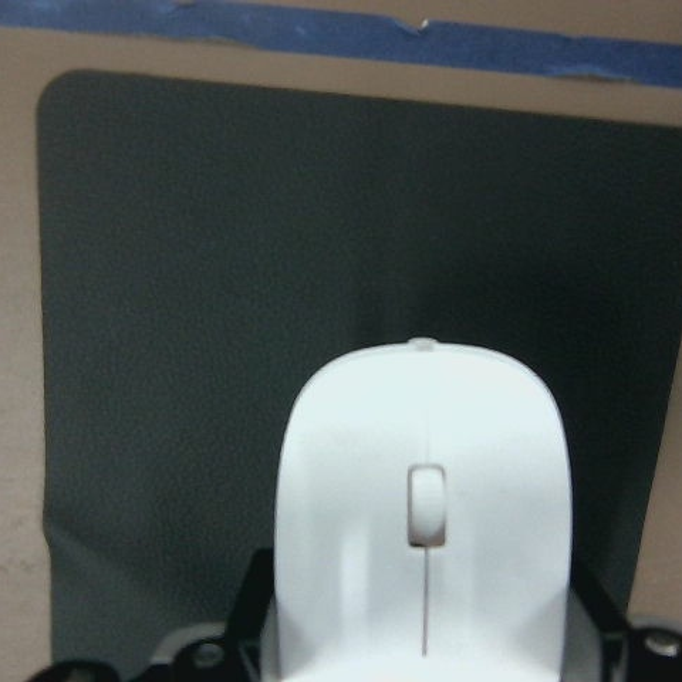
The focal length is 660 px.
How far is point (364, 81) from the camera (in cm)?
15.6
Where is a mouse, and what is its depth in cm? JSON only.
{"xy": [425, 489], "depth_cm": 12.8}
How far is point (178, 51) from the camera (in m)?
0.154
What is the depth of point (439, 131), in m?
0.159
